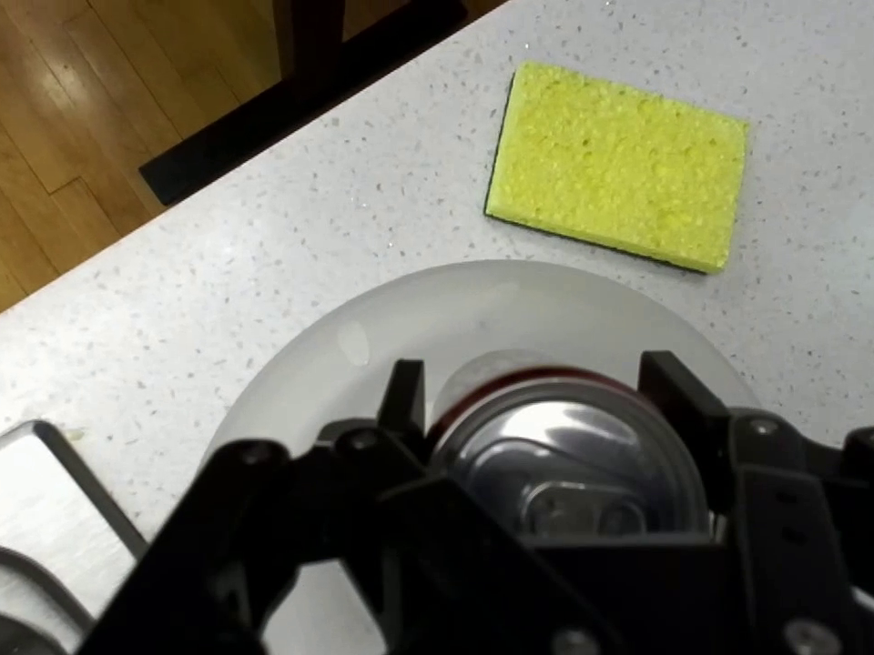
From the camera, how far is the can at (559, 447)?
~13.4 centimeters.
Sanity check: how long is the yellow sponge at (619, 160) really?
~11.3 centimeters.
How far should the jaws open to grab the yellow sponge at (619, 160)?
~7.3 centimeters.
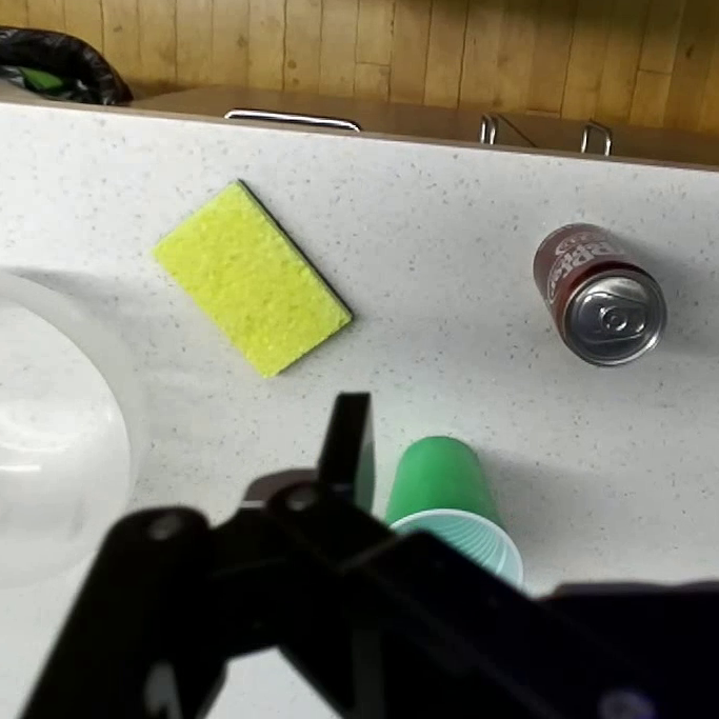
From the camera, how far is the yellow sponge at (230, 254)?
~47.3 centimeters.
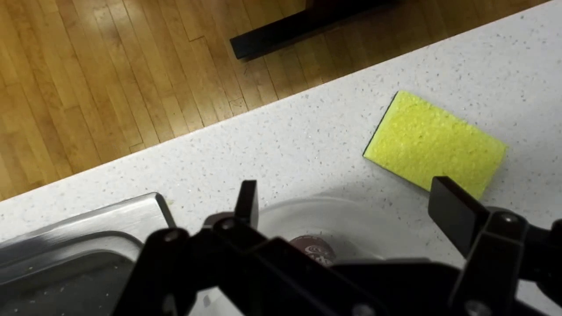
From the camera, how far is the yellow sponge at (426, 145)?
~29.7 centimeters.
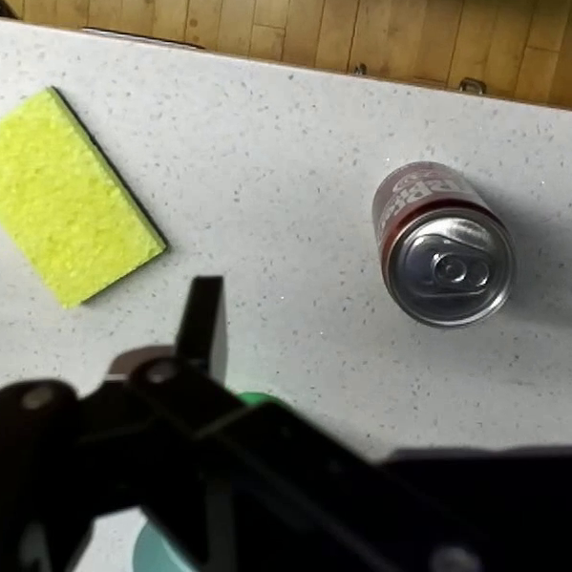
From the camera, how far is the yellow sponge at (35, 169)?
~39.1 centimeters.
